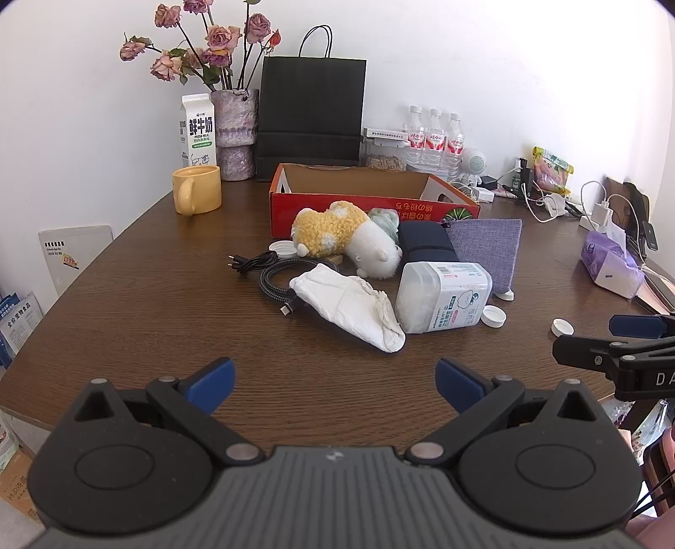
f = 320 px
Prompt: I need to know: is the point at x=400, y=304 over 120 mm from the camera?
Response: yes

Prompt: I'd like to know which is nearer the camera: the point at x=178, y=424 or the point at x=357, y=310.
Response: the point at x=178, y=424

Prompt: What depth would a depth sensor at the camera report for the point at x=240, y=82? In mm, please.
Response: approx. 624 mm

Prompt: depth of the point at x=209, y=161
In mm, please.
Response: approx. 682 mm

